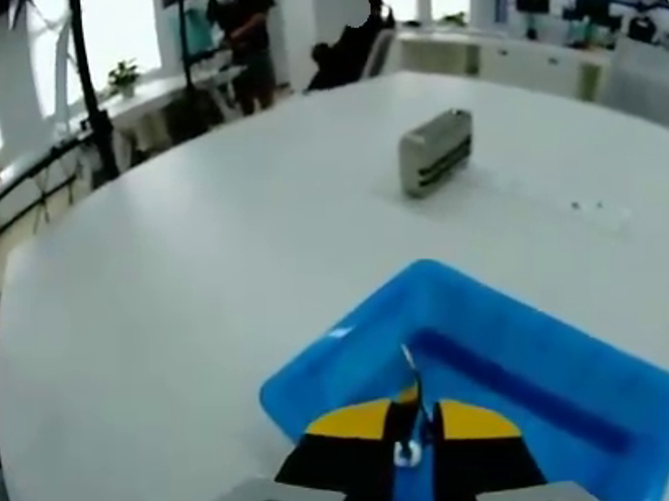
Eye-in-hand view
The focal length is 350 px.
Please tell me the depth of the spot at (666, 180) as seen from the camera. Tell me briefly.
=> Close to 31.2 cm.
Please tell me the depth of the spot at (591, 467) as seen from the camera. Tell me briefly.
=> Close to 11.9 cm.
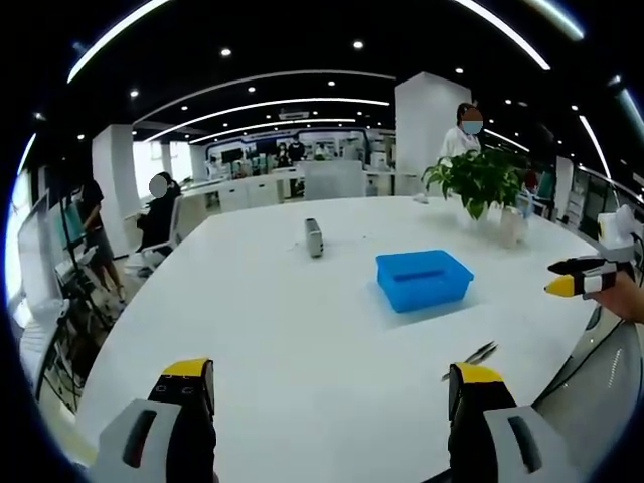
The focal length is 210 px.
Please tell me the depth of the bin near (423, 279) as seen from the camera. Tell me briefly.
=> Close to 42.7 cm.
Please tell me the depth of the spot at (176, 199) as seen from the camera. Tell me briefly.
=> Close to 126.0 cm.
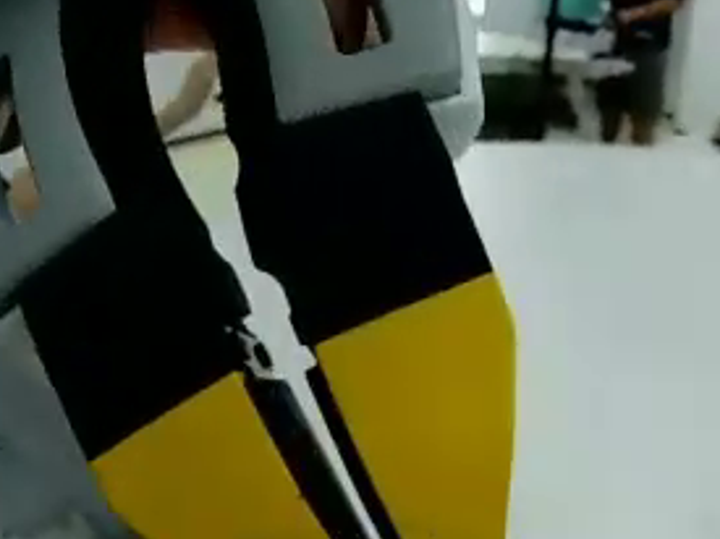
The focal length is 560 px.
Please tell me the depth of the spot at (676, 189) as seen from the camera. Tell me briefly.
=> Close to 56.0 cm.
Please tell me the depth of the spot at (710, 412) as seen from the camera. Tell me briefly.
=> Close to 24.8 cm.
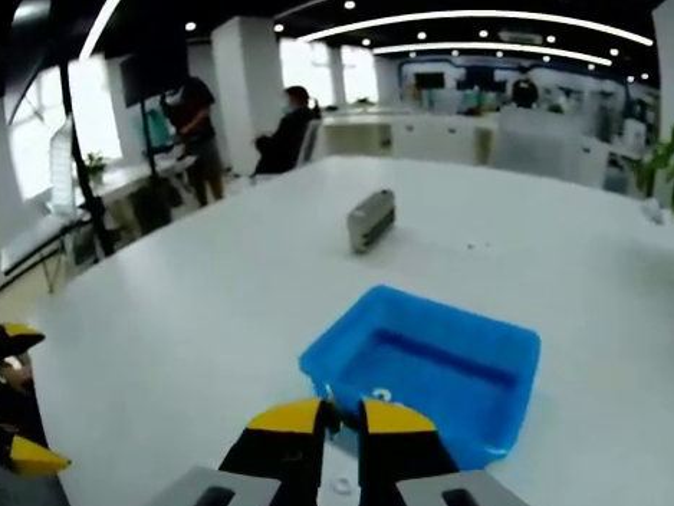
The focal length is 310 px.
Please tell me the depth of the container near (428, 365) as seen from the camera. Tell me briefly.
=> Close to 26.5 cm.
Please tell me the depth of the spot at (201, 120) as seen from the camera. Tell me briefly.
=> Close to 207.9 cm.
